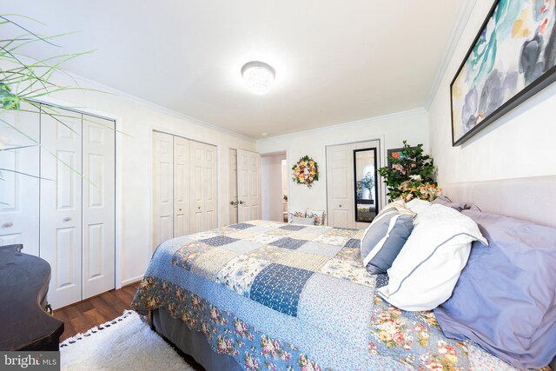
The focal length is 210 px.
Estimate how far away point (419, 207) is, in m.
1.703
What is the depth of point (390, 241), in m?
1.150
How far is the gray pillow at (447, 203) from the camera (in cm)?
140.3
